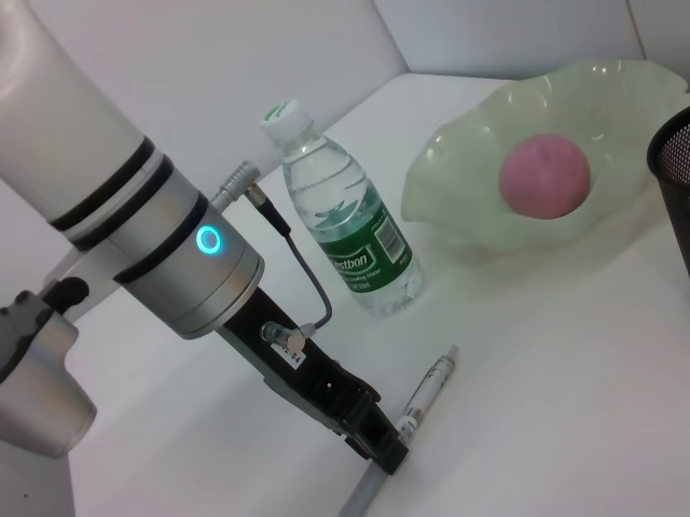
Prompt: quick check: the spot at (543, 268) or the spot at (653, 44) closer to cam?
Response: the spot at (543, 268)

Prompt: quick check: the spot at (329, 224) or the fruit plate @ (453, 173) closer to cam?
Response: the spot at (329, 224)

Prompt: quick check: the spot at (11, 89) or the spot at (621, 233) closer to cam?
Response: the spot at (11, 89)

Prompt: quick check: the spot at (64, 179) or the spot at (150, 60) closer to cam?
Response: the spot at (64, 179)

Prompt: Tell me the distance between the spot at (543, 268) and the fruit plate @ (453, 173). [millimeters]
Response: 144 mm

